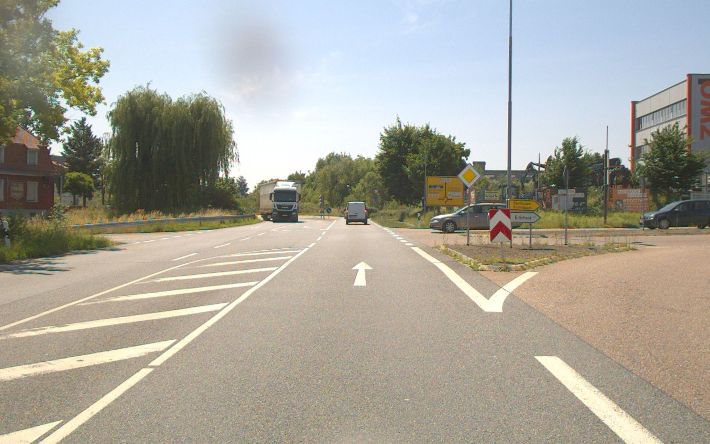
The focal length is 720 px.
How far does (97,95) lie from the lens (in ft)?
98.5

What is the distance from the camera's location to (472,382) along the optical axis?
251 inches

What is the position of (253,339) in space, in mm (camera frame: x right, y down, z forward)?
(-1171, 1305, 8470)

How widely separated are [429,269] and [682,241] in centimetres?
1562

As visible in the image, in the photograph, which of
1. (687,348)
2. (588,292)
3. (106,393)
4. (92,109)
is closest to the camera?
(106,393)

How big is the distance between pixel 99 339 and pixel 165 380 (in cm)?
244

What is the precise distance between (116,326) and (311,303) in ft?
10.1

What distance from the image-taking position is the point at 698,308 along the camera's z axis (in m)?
10.8

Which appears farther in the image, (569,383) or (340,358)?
(340,358)

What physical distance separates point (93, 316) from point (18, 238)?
1596 centimetres

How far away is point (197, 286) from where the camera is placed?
14080mm

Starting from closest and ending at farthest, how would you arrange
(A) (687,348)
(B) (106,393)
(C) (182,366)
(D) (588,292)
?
(B) (106,393), (C) (182,366), (A) (687,348), (D) (588,292)

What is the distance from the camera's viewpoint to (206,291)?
1319cm

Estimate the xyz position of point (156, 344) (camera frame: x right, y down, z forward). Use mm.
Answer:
(-2243, 1320, 8280)

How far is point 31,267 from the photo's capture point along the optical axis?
18918 mm

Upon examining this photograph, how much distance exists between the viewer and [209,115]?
76229 millimetres

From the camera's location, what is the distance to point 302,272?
16.5 m

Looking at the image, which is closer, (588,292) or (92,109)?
(588,292)

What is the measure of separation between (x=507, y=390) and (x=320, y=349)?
95.5 inches

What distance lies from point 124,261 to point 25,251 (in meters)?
3.26

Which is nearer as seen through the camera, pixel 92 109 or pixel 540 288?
pixel 540 288

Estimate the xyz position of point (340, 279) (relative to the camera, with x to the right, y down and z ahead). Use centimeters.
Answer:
(-29, 113, 1479)

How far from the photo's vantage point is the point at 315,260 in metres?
19.7
